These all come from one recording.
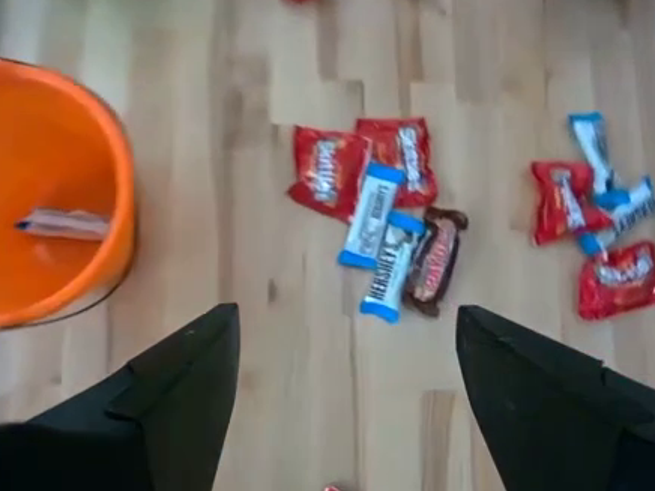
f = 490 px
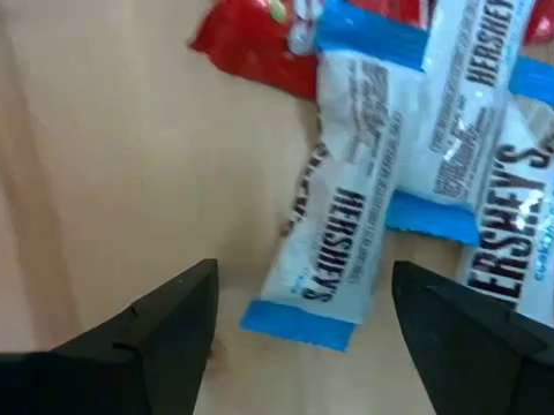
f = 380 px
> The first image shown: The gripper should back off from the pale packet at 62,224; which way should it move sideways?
right
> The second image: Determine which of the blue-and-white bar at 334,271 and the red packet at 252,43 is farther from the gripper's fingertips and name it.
the red packet
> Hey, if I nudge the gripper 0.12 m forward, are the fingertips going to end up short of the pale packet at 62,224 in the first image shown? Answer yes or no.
yes
